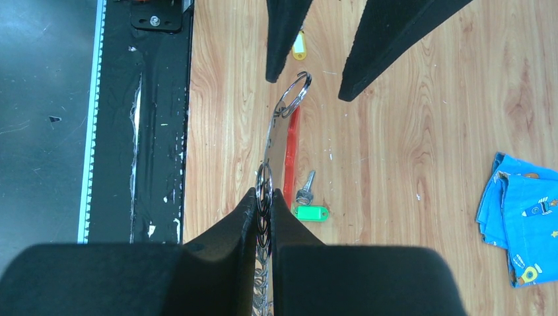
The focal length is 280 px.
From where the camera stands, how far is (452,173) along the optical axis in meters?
0.457

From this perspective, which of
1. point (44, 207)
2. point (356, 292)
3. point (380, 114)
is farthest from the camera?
point (380, 114)

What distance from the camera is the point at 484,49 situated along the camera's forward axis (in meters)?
0.492

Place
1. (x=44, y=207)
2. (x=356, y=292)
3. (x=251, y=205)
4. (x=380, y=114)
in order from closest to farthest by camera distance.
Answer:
(x=356, y=292)
(x=251, y=205)
(x=44, y=207)
(x=380, y=114)

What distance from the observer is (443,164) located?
45.6 cm

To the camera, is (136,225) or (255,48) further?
(255,48)

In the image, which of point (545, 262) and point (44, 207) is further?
point (545, 262)

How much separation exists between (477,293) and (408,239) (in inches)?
5.54

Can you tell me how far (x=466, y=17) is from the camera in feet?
1.618

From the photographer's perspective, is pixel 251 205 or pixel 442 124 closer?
pixel 251 205

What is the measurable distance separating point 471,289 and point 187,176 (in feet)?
1.526

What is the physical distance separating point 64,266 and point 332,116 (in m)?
0.426

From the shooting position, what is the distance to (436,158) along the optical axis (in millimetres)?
456

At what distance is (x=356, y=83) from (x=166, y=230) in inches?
13.43

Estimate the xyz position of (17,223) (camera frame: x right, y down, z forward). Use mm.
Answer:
(-334, 83, 357)

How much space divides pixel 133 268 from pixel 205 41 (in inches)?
17.41

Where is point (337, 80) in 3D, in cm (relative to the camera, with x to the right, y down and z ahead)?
(9.1, -12.2, 44.5)

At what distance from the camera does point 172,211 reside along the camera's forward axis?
389 mm

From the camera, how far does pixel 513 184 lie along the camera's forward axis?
0.439 metres

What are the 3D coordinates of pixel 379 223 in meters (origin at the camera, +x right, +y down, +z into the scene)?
(0.152, 0.098, 0.430)

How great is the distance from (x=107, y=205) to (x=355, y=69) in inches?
14.61

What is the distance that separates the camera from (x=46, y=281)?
3.0 centimetres

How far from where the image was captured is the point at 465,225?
450 mm
